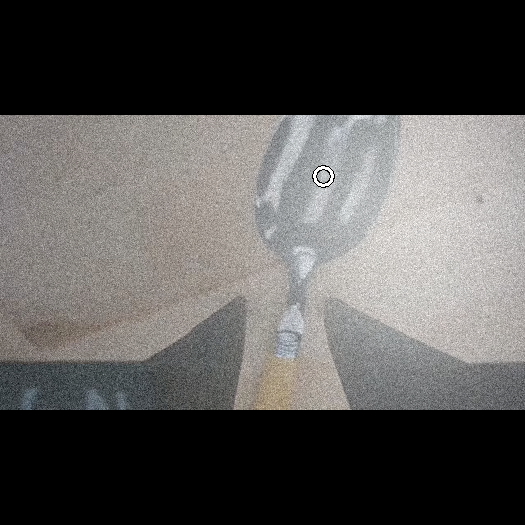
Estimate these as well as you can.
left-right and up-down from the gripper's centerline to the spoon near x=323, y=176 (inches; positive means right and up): (0.3, 2.1)
